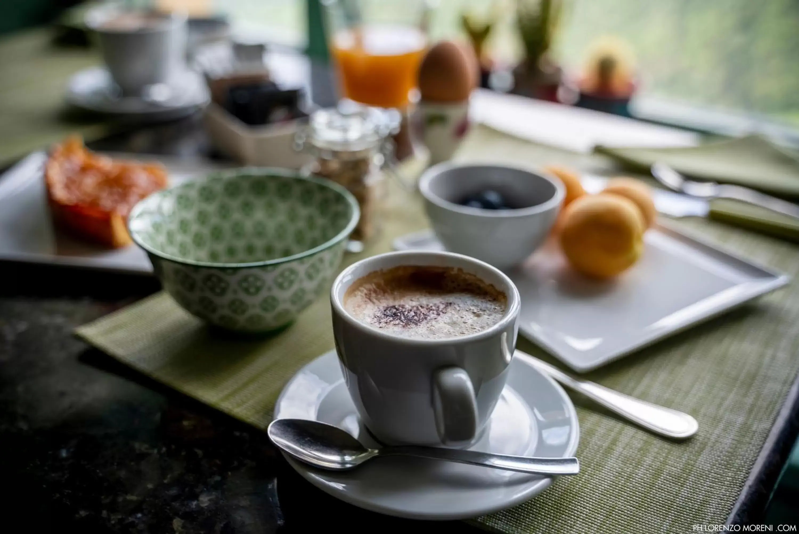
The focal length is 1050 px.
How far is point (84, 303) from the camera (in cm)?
63.9
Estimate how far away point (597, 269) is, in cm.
64.9
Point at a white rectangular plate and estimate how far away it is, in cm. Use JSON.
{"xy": [627, 298], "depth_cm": 63.7}
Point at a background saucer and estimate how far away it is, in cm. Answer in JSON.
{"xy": [106, 102], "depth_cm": 90.9}
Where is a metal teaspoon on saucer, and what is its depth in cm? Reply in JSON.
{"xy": [352, 452], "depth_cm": 49.5}
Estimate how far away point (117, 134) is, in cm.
88.7
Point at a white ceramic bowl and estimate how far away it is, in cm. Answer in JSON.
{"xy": [490, 225], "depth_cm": 63.1}
